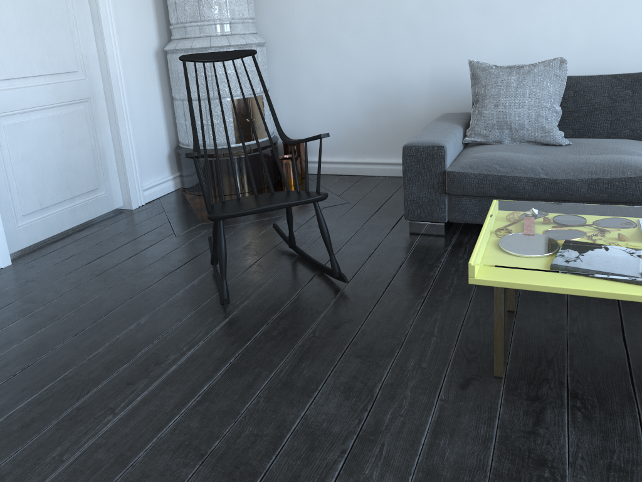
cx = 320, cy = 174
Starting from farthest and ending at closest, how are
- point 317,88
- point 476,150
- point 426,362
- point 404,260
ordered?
point 317,88
point 476,150
point 404,260
point 426,362

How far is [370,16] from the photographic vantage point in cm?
384

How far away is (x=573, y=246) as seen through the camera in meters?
10.2

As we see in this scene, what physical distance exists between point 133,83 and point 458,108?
87.2 inches

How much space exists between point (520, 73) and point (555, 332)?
5.26 feet

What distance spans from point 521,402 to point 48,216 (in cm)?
274

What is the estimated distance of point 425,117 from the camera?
12.7 feet

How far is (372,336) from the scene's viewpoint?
1953mm

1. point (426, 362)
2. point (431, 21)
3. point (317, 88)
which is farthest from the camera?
point (317, 88)

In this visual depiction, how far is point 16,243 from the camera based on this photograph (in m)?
3.02

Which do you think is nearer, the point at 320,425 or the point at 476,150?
the point at 320,425

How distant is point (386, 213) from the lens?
326 cm

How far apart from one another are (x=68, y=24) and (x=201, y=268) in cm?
175

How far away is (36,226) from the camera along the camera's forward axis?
3131 millimetres

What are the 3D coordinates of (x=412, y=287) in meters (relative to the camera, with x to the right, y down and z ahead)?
(0.38, 0.47, 2.30)

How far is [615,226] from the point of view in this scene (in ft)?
33.4

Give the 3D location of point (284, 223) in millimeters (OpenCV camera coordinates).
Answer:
(-214, 280, 3227)

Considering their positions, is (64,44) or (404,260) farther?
(64,44)

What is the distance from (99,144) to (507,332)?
108 inches

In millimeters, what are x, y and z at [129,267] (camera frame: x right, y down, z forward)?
(-951, 459, 2742)

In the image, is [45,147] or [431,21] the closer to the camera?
[45,147]

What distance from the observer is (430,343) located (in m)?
1.89

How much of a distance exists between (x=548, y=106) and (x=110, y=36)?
2652 mm
